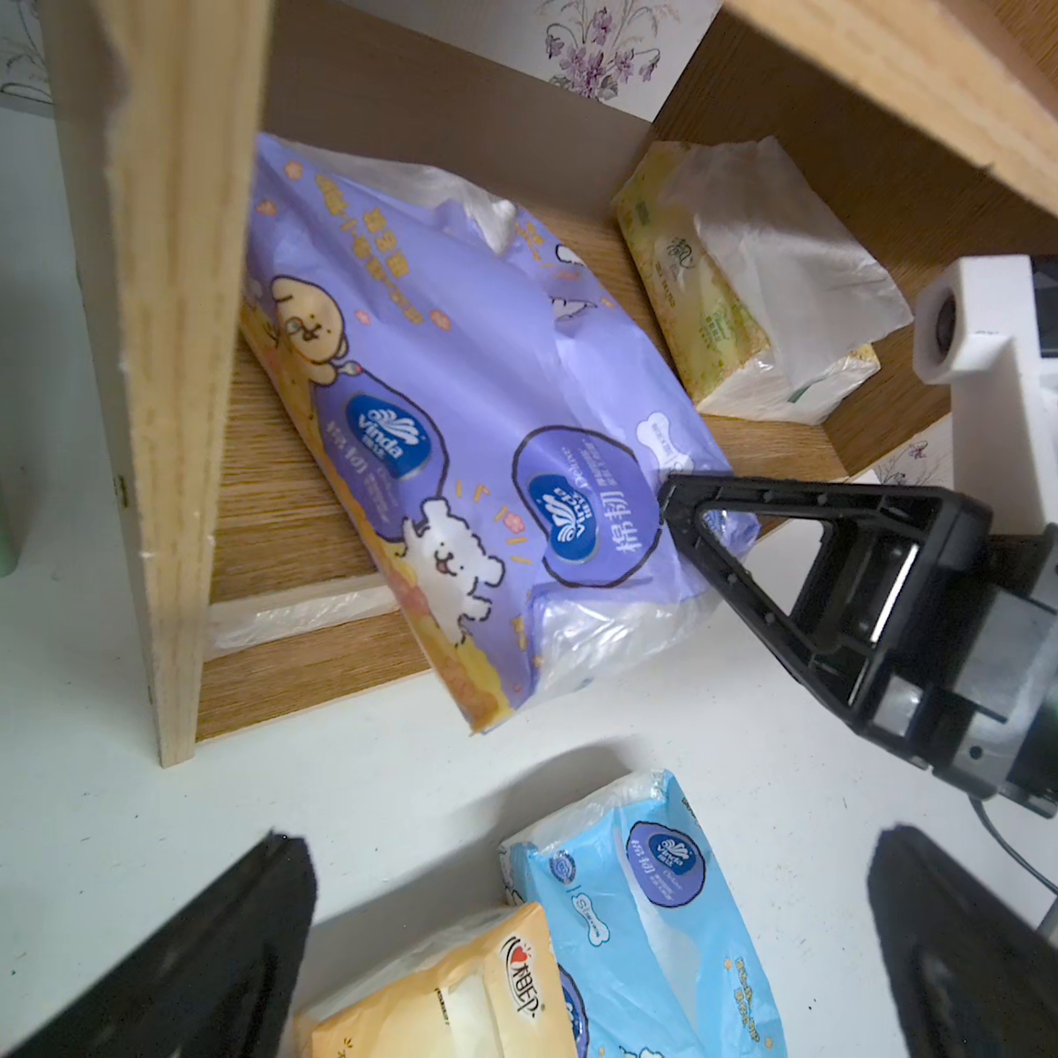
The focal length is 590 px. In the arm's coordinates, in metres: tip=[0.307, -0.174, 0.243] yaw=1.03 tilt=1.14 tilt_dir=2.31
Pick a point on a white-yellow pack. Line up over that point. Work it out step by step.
White-yellow pack: pixel (731, 283)
Where the gripper would land: (321, 913)
Gap right in the image ~ 0.075 m
Gap up in the image ~ 0.206 m
Image right, in the arm's axes = (cos(yaw), sin(yaw)) = (cos(1.03), sin(1.03)) = (0.515, 0.857)
Image up, in the arm's axes = (-sin(yaw), cos(yaw)) = (-0.857, 0.515)
Move = gap right * image right + gap up * image up = 0.075 * (0.515, 0.857) + 0.206 * (-0.857, 0.515) = (-0.138, 0.170) m
New position = tip + move = (0.307, -0.174) + (-0.138, 0.170) = (0.169, -0.004) m
Distance to move = sqrt((-0.138)**2 + 0.170**2) = 0.219 m
Lined up to begin with (within 0.02 m)? 0.219 >= 0.02, so no
